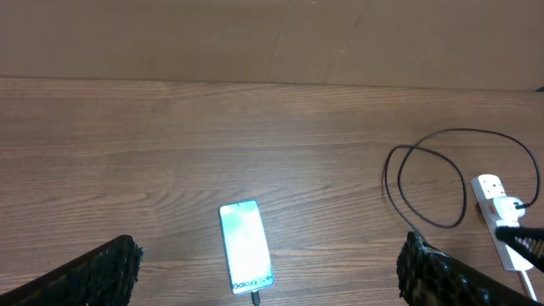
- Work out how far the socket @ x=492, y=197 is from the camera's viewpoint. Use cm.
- 60.0 cm from the camera.
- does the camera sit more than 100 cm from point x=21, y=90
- no
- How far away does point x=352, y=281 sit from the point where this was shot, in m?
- Looks like 0.526 m.
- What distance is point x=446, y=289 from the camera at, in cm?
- I'd say 7.4 cm.
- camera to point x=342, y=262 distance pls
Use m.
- 0.536 m, roughly.
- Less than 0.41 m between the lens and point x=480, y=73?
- no
